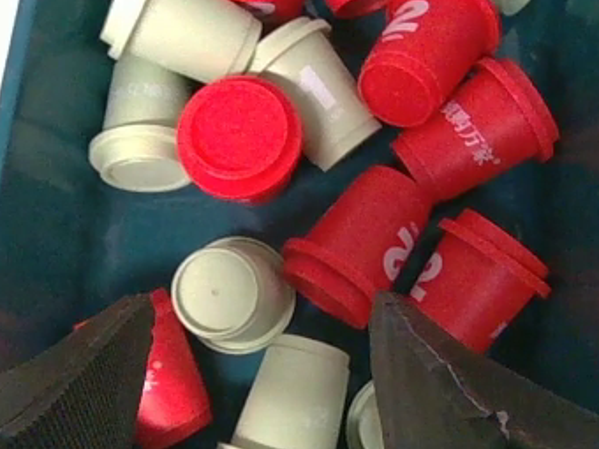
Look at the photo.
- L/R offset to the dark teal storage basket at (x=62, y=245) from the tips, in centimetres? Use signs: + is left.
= 5.6
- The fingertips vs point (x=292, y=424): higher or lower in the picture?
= higher
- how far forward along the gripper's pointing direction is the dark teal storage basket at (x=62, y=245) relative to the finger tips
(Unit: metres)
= 0.052
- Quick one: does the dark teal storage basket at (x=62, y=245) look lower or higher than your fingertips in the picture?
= higher
